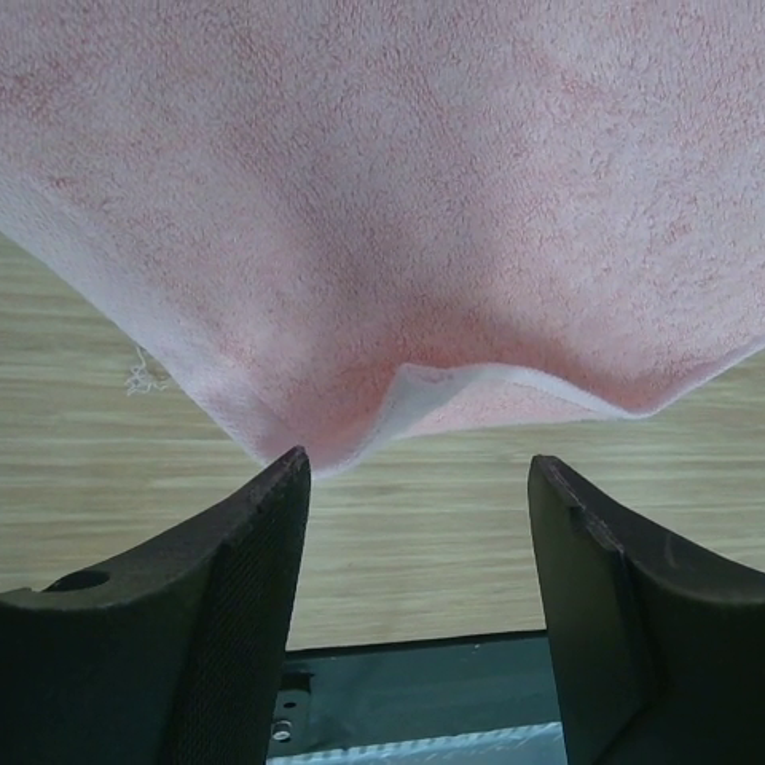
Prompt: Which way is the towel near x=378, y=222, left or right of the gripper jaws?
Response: left

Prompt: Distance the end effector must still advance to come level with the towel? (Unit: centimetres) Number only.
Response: 6

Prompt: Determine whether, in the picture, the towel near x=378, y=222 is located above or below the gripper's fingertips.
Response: above

